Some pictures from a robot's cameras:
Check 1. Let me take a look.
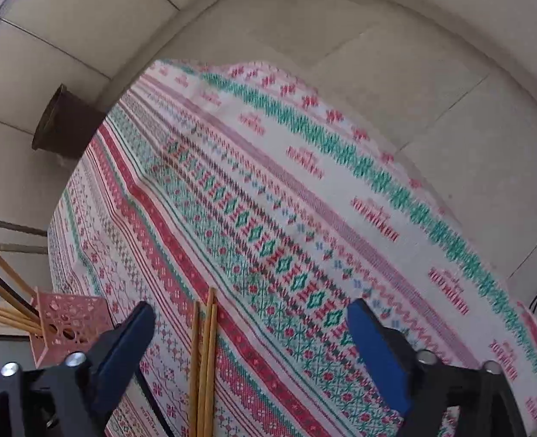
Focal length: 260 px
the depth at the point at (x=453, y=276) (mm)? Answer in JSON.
{"result_mm": 136}
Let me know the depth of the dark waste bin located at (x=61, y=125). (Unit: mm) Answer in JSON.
{"result_mm": 638}
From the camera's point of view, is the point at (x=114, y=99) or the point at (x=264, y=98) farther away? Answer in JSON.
{"result": "point at (x=114, y=99)"}
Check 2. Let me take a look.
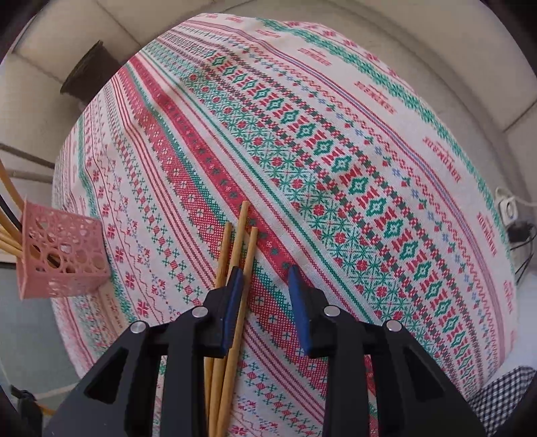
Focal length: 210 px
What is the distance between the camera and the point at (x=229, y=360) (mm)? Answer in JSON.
{"result_mm": 119}
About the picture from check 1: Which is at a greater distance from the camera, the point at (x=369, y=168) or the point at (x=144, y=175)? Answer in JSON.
{"result": "point at (x=144, y=175)"}
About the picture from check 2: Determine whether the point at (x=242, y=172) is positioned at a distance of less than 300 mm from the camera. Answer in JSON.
{"result": true}
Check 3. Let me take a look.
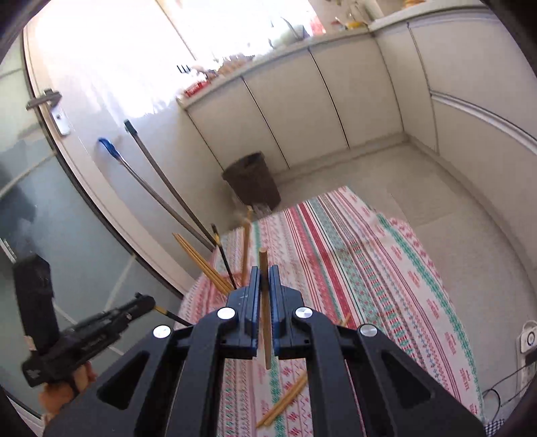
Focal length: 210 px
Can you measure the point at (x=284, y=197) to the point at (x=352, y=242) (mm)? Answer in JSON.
{"result_mm": 830}
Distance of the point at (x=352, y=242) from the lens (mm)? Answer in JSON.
{"result_mm": 408}
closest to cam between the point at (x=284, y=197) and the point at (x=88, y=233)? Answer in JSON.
{"result": "point at (x=88, y=233)"}
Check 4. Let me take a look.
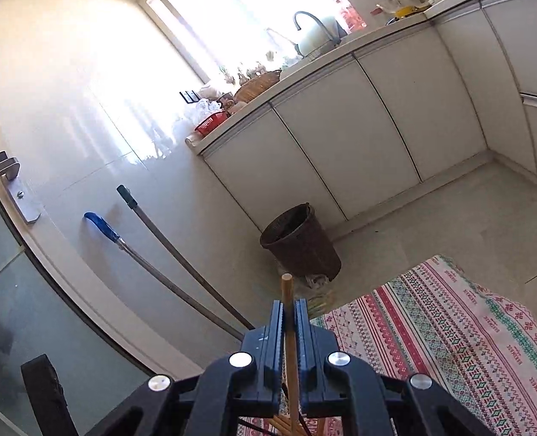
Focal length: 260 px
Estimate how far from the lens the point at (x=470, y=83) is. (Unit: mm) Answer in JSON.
{"result_mm": 730}
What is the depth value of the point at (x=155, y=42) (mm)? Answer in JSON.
{"result_mm": 1337}
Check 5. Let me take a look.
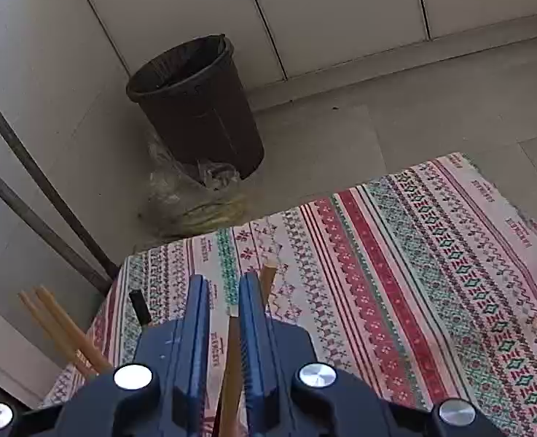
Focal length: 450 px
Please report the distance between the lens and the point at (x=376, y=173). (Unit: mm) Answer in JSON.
{"result_mm": 919}
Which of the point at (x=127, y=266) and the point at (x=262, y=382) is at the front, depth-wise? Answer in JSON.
{"result": "point at (x=262, y=382)"}
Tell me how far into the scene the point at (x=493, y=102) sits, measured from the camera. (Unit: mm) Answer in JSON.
{"result_mm": 944}
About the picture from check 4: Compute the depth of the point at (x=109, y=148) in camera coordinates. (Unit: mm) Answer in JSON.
{"result_mm": 732}
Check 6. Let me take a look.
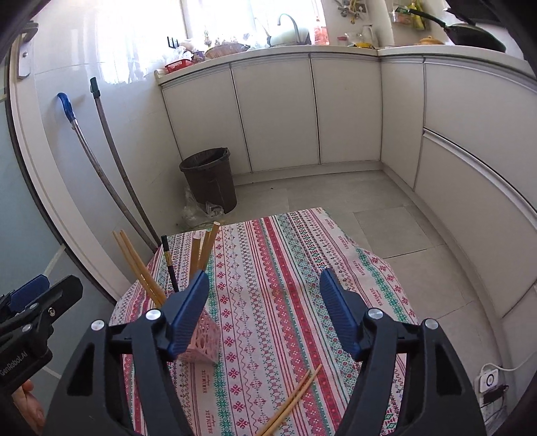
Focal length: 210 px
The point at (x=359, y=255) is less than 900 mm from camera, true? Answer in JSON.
{"result": true}
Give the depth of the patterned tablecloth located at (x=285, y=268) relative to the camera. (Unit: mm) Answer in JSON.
{"result_mm": 391}
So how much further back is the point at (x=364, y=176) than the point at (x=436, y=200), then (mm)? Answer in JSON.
{"result_mm": 501}
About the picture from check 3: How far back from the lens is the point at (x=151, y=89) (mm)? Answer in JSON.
{"result_mm": 807}
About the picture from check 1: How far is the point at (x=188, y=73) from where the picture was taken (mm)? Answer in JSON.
{"result_mm": 297}
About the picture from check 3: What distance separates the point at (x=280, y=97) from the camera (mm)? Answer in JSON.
{"result_mm": 988}
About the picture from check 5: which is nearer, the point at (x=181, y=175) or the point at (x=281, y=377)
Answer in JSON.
{"result": "point at (x=281, y=377)"}
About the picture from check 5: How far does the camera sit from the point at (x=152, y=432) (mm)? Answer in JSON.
{"result_mm": 68}
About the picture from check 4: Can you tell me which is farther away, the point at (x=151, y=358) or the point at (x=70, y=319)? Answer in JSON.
{"result": "point at (x=151, y=358)"}
